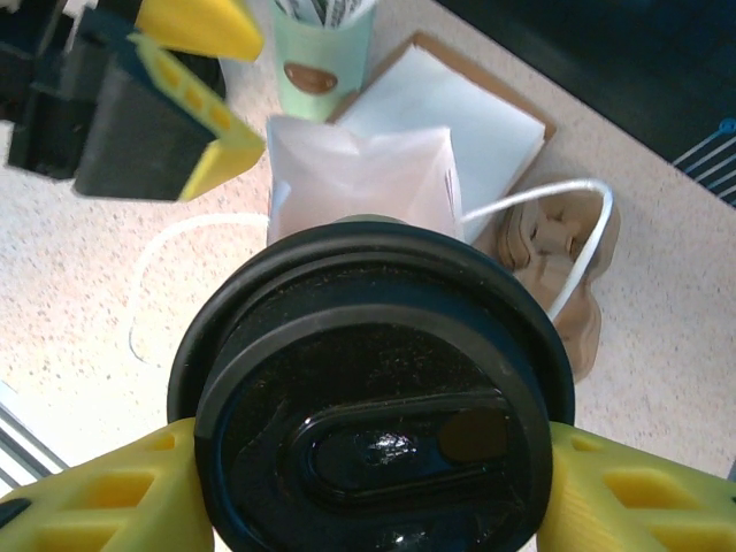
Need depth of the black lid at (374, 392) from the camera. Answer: 3.1 in.
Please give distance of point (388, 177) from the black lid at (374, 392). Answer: 9.2 in.
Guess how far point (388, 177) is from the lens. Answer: 11.6 in.
